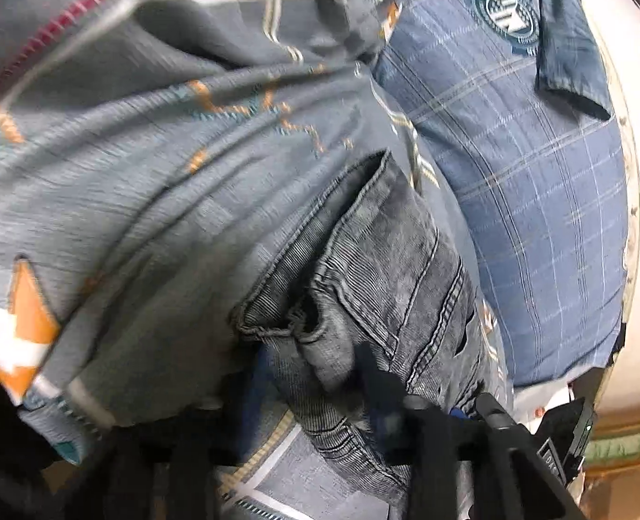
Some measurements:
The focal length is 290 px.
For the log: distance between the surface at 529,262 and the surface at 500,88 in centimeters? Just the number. 33.3
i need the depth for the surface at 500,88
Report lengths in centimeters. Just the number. 32.0
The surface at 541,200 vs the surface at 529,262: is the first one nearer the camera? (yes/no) Yes.
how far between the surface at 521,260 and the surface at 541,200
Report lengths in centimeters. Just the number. 12.9
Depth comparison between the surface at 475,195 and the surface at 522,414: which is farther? surface at 522,414
